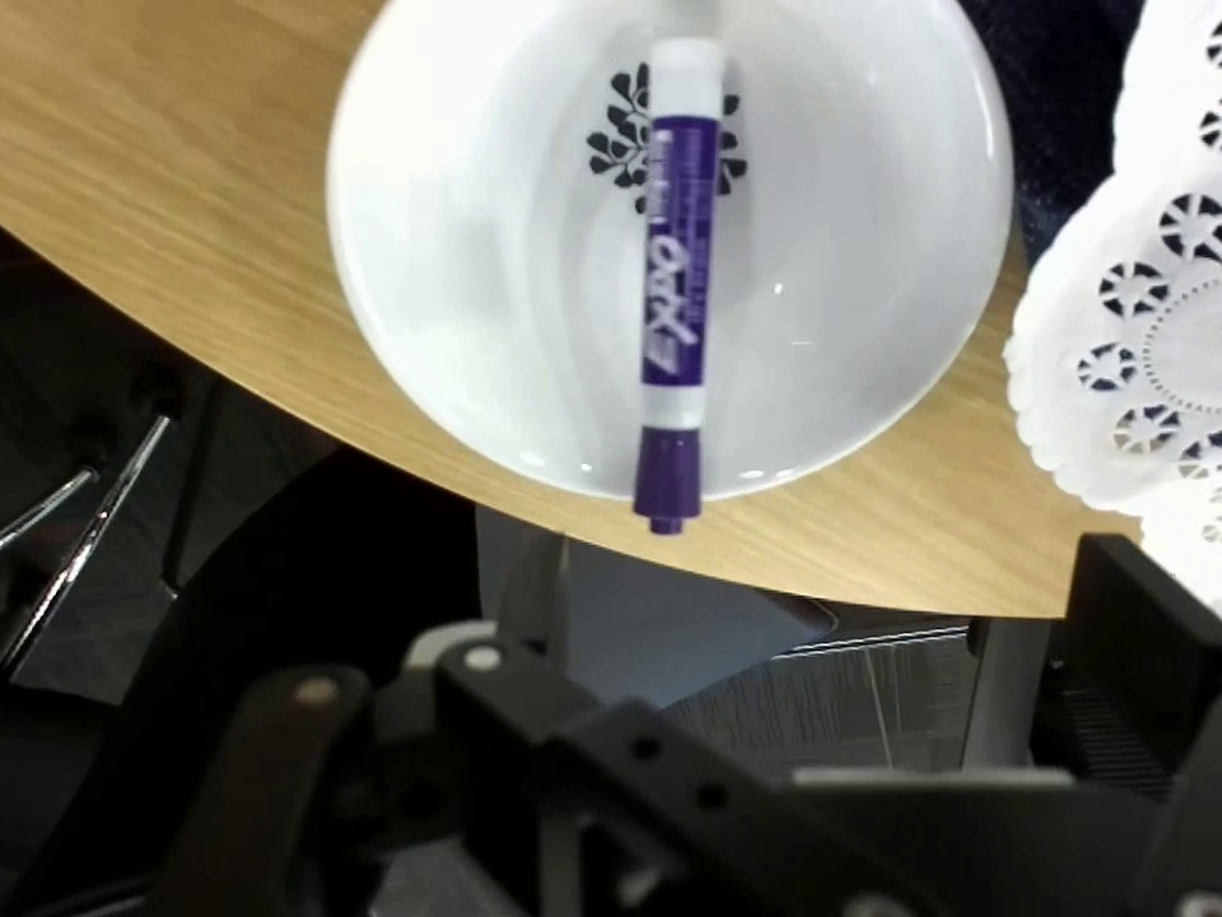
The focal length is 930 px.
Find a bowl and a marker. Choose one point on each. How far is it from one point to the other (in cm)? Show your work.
Bowl: pixel (494, 103), depth ≈ 20.6 cm
Marker: pixel (686, 61), depth ≈ 20.4 cm
Difference across the image ≈ 4.3 cm
Depth difference = 20.6 − 20.4 = 0.2 cm
Distance = √(difference across the image² + depth difference²) = √(4.3² + 0.2²) = 4.3 cm
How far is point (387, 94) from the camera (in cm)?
17.9
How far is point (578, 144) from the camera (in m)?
0.241
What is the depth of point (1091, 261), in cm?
18.6
